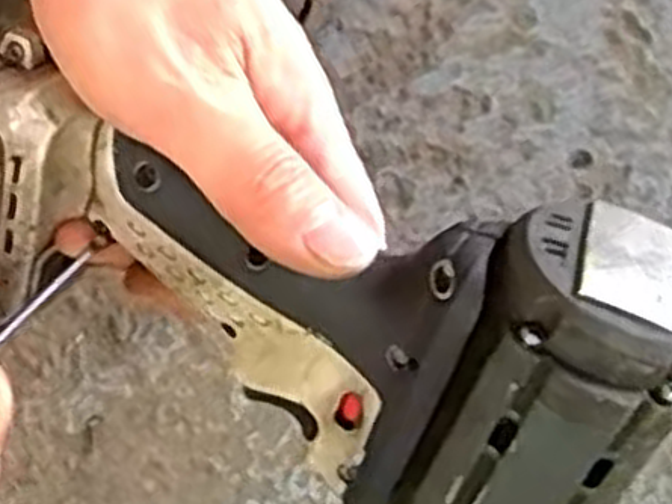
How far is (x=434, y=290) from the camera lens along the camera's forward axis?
28.1 cm

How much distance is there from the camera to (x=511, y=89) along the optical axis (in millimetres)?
493

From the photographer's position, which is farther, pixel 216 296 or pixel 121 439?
pixel 121 439

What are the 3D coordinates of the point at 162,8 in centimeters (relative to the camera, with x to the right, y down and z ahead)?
(-4.3, -6.0, 27.4)

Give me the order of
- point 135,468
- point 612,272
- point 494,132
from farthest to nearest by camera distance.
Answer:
point 494,132 > point 135,468 > point 612,272

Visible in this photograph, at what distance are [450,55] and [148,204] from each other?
23.4 cm

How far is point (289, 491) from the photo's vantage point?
43.9cm

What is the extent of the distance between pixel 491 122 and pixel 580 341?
0.236 m

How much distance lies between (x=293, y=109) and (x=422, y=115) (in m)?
0.193

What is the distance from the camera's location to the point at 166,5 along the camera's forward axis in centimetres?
27.5

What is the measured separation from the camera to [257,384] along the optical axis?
12.58 inches

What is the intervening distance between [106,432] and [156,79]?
205mm

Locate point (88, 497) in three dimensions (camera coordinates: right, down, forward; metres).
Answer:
(-0.098, 0.097, 0.430)

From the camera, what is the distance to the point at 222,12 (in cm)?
28.0

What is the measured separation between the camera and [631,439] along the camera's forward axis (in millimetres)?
272

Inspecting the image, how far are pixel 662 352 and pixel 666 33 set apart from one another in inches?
11.02

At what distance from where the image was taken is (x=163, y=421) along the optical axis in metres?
0.441

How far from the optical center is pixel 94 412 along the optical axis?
1.431 feet

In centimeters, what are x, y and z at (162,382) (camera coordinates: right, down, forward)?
(-7.0, 5.3, 44.5)

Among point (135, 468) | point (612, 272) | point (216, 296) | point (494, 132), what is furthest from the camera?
point (494, 132)

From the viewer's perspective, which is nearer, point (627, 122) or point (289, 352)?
point (289, 352)

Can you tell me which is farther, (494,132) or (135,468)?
(494,132)

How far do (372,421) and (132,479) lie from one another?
0.523 ft
